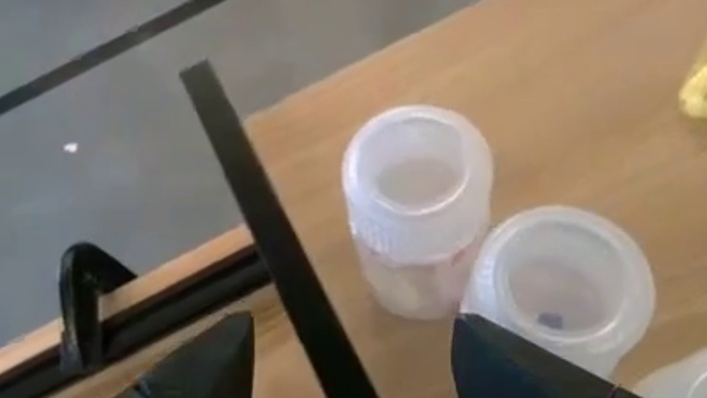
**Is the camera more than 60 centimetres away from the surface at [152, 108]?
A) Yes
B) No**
A

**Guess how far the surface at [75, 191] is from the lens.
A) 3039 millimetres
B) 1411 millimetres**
B

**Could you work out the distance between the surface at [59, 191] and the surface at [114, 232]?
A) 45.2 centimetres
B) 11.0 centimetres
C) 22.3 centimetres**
C

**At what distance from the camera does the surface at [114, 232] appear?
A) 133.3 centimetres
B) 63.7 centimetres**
A

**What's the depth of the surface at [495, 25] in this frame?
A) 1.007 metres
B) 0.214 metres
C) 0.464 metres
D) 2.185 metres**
B

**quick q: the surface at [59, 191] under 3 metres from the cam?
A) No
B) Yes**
B

